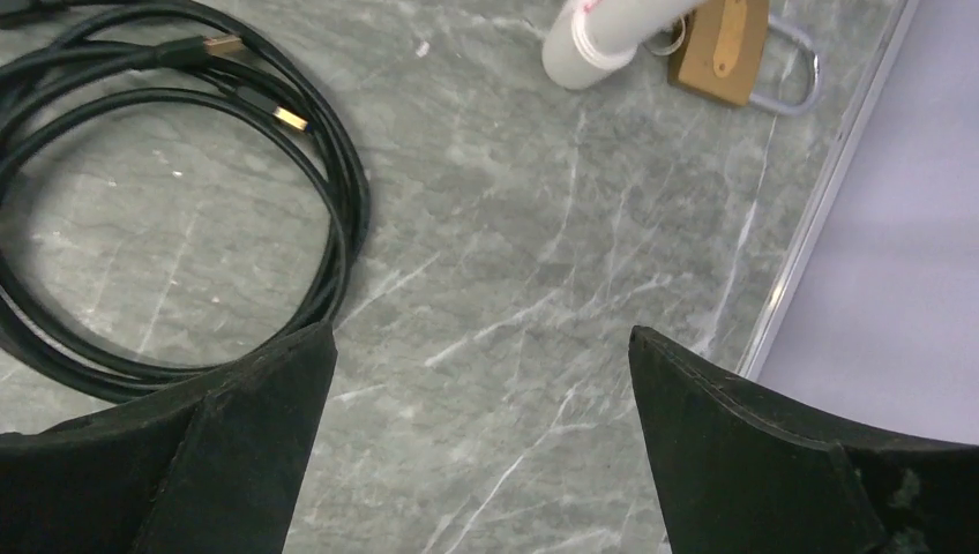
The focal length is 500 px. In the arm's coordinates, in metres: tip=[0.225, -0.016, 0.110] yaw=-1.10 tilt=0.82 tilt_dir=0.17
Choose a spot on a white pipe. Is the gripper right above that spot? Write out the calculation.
White pipe: pixel (599, 31)
Spot straight below the gripper: (423, 292)
Offset right in the image ~ 0.067 m
Offset up in the image ~ 0.114 m
Image right, in the arm's axes = (cos(yaw), sin(yaw)) = (cos(-1.10), sin(-1.10)) = (0.454, -0.891)
Image up, in the arm's axes = (-sin(yaw), cos(yaw)) = (0.891, 0.454)
Move = offset right * image right + offset up * image up = 0.067 * (0.454, -0.891) + 0.114 * (0.891, 0.454) = (0.132, -0.008) m
Goal = tip + move = (0.225, -0.016) + (0.132, -0.008) = (0.357, -0.024) m
Distance to move = sqrt(0.132**2 + (-0.008)**2) = 0.132 m
Lined up (within 0.02 m)? 0.132 >= 0.02, so no
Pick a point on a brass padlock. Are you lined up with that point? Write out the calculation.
Brass padlock: pixel (715, 60)
Spot straight below the gripper: (423, 292)
Offset right in the image ~ 0.162 m
Offset up in the image ~ 0.125 m
Image right, in the arm's axes = (cos(yaw), sin(yaw)) = (cos(-1.10), sin(-1.10)) = (0.454, -0.891)
Image up, in the arm's axes = (-sin(yaw), cos(yaw)) = (0.891, 0.454)
Move = offset right * image right + offset up * image up = 0.162 * (0.454, -0.891) + 0.125 * (0.891, 0.454) = (0.185, -0.088) m
Goal = tip + move = (0.225, -0.016) + (0.185, -0.088) = (0.410, -0.104) m
Distance to move = sqrt(0.185**2 + (-0.088)**2) = 0.205 m
Lined up (within 0.02 m)? 0.205 >= 0.02, so no
